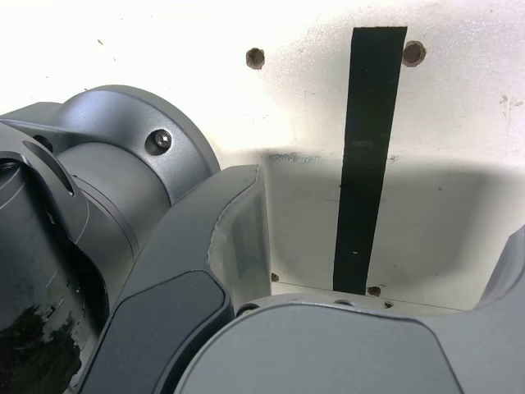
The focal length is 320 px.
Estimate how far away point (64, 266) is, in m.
0.11
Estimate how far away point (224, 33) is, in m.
0.14
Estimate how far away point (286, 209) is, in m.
0.18
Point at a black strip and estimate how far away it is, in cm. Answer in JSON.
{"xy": [376, 52], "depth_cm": 12.9}
